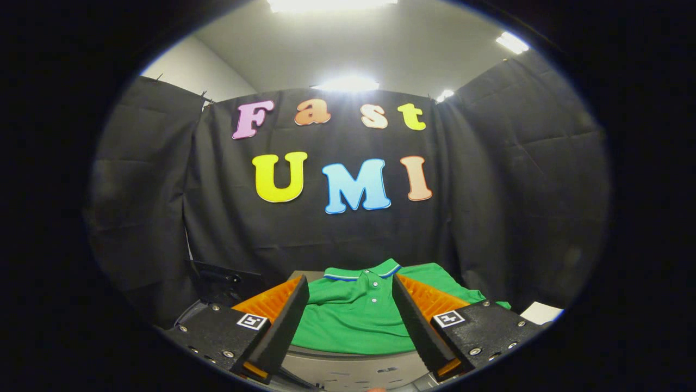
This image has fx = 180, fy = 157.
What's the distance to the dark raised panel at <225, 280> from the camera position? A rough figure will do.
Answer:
About 37 cm.
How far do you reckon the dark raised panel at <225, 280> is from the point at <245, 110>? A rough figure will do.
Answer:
About 114 cm apart.
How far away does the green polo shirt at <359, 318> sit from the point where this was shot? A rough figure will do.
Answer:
The camera is 21 cm from the green polo shirt at <359, 318>.
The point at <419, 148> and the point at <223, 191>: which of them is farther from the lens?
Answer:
The farther one is the point at <419, 148>.
